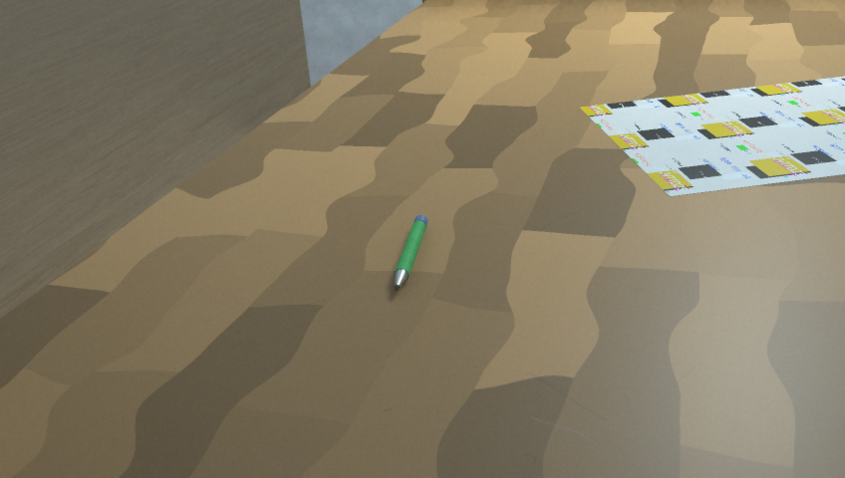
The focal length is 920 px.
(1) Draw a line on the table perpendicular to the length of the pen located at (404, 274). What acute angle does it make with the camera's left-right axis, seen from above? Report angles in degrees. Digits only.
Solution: 11
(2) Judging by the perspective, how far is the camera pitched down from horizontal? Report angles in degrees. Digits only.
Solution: 25
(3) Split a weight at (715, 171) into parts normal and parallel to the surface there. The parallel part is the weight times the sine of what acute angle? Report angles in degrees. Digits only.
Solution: 0
